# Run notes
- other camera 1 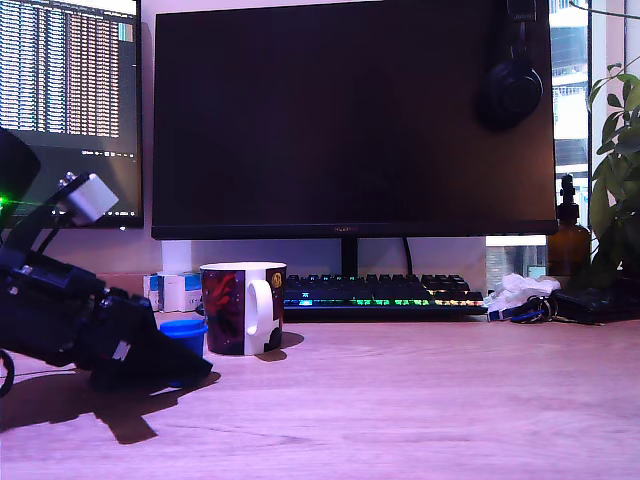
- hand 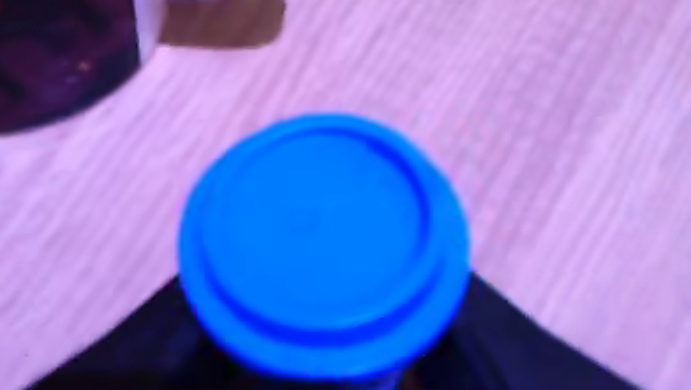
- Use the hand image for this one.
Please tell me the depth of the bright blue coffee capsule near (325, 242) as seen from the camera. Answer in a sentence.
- Relative to the camera, the bright blue coffee capsule near (325, 242) sits at a depth of 0.086m.
